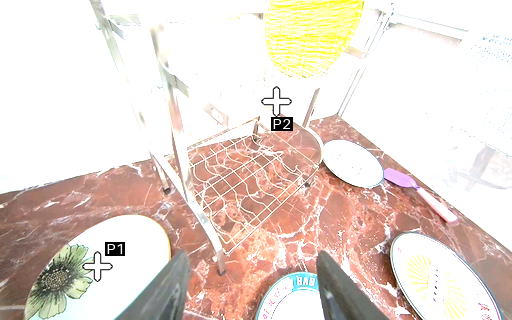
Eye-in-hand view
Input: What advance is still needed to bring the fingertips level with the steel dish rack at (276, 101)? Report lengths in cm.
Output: approx. 9.7 centimetres
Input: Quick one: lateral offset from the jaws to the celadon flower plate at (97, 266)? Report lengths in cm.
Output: 28.2 centimetres left
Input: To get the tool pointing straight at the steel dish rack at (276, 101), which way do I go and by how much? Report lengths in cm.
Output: 2.1 centimetres right; 6.0 centimetres up
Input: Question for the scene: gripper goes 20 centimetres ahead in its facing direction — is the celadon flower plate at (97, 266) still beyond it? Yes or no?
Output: no
